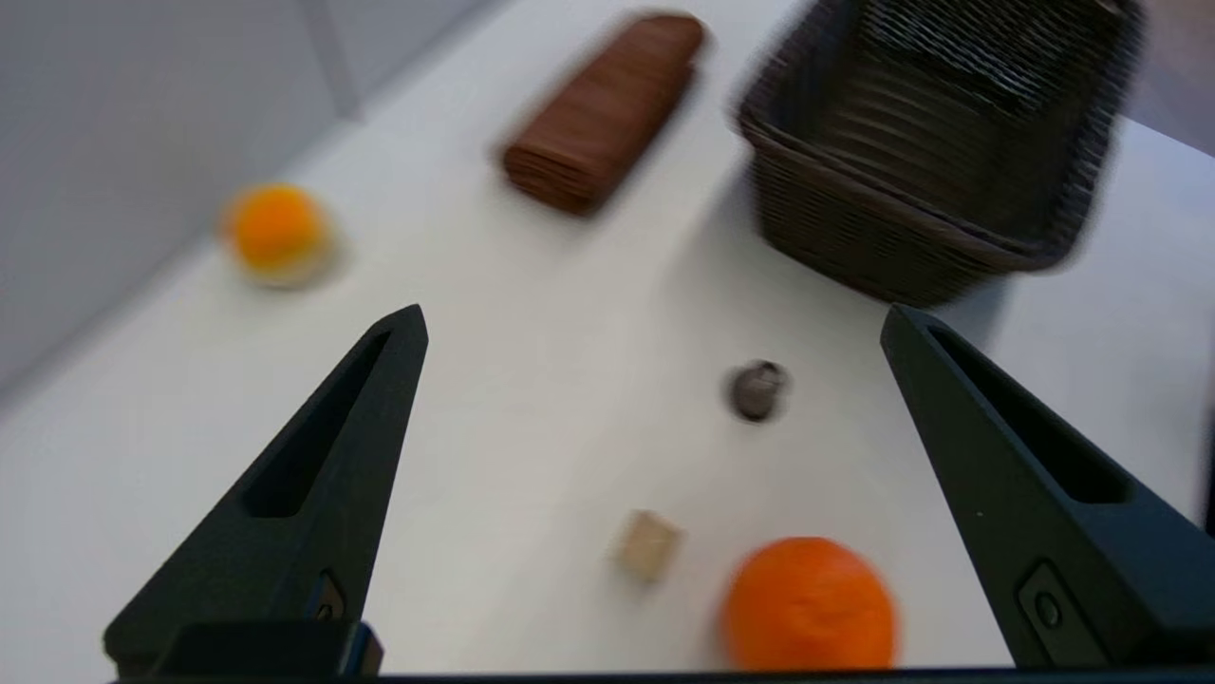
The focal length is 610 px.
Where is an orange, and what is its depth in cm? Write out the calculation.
Location: (808, 611)
Edge pixels: (724, 604), (892, 604)
Span in the image = 892 − 724 = 168 px
True span ≈ 7.2 cm
Distance = focal length × true span ÷ span in the image = 610 × 7.2 ÷ 168 = 26.1 cm
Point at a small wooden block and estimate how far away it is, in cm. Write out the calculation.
Location: (651, 535)
Edge pixels: (633, 574), (661, 518)
Span in the image = √((661 − 633)² + (574 − 518)²) = 63 px
True span ≈ 3.3 cm
Distance = focal length × true span ÷ span in the image = 610 × 3.3 ÷ 63 = 32.0 cm
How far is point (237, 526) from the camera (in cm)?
7.1
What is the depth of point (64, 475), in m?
0.312
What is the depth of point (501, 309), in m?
0.381
